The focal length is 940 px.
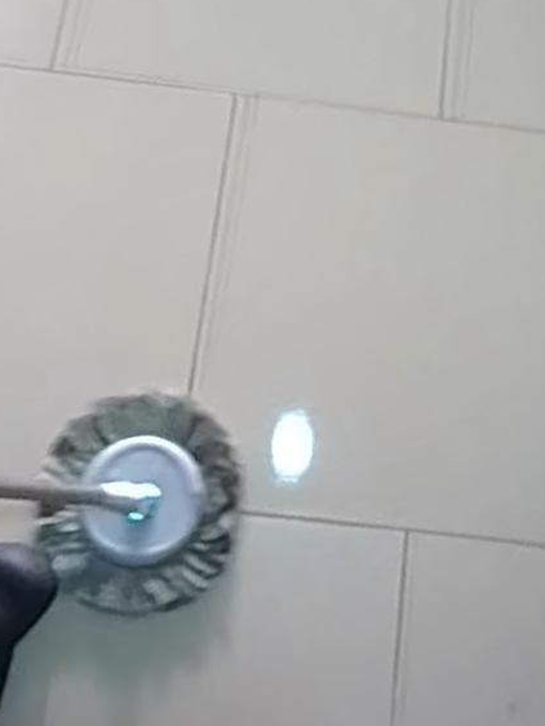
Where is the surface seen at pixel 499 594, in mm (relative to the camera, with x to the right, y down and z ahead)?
(302, 295, 1283)

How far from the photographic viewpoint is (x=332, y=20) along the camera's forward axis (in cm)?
152.8

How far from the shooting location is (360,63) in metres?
1.54

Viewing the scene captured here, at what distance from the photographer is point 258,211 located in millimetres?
1442

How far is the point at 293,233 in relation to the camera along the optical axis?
56.94 inches

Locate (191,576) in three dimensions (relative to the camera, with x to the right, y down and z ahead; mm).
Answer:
(-98, 262, 1280)

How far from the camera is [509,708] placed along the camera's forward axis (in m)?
1.27

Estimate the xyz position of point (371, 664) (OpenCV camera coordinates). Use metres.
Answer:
(0.134, 0.383, 1.308)

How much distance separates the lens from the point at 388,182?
4.654ft

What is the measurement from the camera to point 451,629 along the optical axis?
4.244ft

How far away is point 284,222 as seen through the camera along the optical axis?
56.79 inches

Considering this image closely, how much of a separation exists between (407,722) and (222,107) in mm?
881

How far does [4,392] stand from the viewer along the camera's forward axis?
4.867 ft
